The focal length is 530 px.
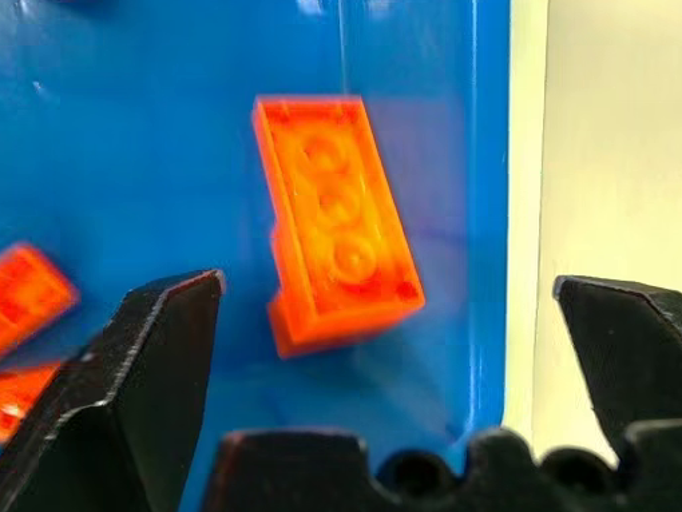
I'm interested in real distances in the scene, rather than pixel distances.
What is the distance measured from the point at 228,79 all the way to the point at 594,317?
0.381ft

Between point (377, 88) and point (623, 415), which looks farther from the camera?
point (377, 88)

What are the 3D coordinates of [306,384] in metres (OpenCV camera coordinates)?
(-0.010, 0.038, 0.156)

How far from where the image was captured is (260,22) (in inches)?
6.16

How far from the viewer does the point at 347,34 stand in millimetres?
165

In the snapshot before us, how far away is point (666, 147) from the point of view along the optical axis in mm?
216

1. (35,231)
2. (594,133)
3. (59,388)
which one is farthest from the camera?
(594,133)

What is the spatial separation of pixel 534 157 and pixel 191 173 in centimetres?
12.1

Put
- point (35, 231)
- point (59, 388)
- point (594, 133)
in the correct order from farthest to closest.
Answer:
1. point (594, 133)
2. point (35, 231)
3. point (59, 388)

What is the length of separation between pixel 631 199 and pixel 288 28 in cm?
15.0

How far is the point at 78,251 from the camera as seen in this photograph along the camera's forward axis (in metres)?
0.142

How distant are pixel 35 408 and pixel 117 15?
0.384ft

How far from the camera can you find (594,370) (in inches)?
3.60

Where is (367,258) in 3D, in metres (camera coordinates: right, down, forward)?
(0.007, 0.001, 0.144)

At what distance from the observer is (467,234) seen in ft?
0.500

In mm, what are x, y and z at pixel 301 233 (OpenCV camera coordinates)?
(-10, -6, 141)

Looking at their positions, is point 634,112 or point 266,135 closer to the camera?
point 266,135

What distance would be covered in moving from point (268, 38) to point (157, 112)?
39mm

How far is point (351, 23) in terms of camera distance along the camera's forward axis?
165 mm

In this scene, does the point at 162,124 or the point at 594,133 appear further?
the point at 594,133

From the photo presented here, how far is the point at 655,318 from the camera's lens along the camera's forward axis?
0.074 meters

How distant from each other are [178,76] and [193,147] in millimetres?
19

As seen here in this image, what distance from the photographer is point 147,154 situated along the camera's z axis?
14.8 cm
